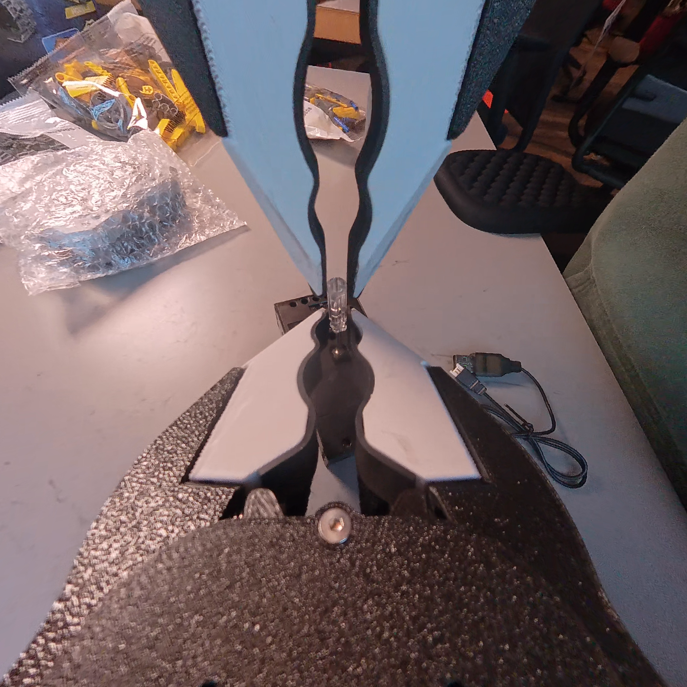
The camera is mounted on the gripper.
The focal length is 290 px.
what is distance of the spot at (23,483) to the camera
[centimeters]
Approx. 14.7cm.
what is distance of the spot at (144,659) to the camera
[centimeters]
Approx. 3.8cm.
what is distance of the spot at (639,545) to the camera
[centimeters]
Approx. 16.2cm.
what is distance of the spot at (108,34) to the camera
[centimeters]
Approx. 31.5cm.
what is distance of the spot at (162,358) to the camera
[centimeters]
Approx. 18.8cm.
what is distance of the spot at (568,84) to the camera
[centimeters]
Approx. 248.2cm.
